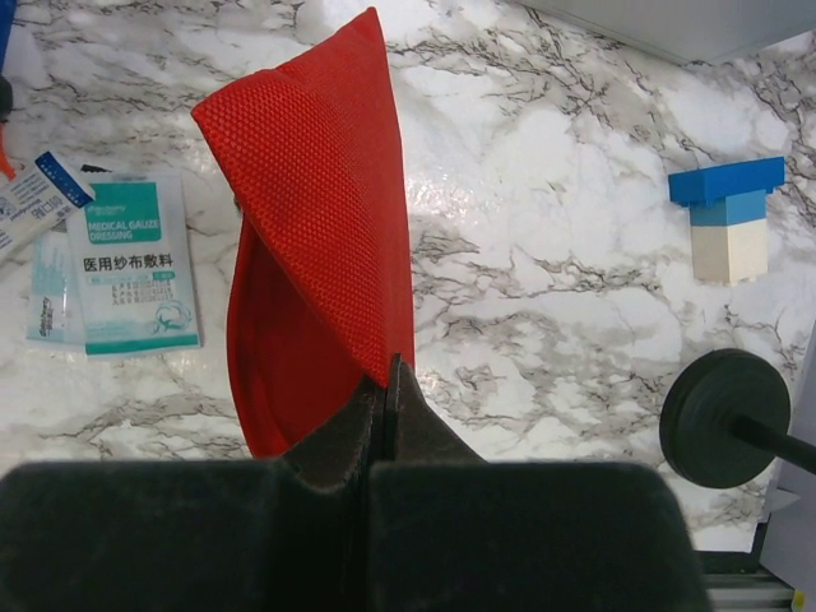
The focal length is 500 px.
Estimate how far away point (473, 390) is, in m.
0.337
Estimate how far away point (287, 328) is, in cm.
16.7
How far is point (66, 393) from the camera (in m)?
0.278
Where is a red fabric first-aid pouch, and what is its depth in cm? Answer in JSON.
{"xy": [301, 134], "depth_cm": 10.4}
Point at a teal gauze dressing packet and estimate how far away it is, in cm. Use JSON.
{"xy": [129, 236], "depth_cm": 26.7}
